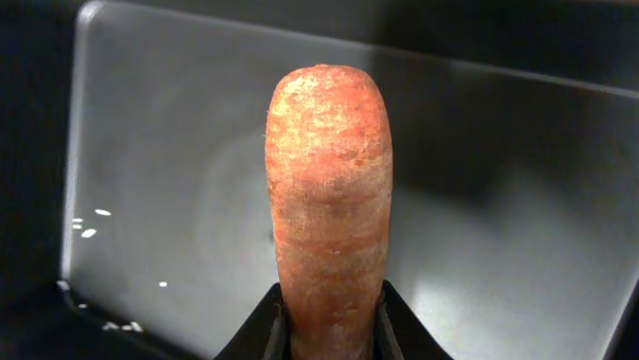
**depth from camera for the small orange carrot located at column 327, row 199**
From the lens, the small orange carrot located at column 327, row 199 is about 6.6 cm away.

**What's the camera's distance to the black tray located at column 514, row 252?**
From where the picture was taken, the black tray located at column 514, row 252 is about 11.7 cm away.

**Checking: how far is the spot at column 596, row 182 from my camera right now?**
Seen from the camera, the spot at column 596, row 182 lies at a depth of 10.7 cm.

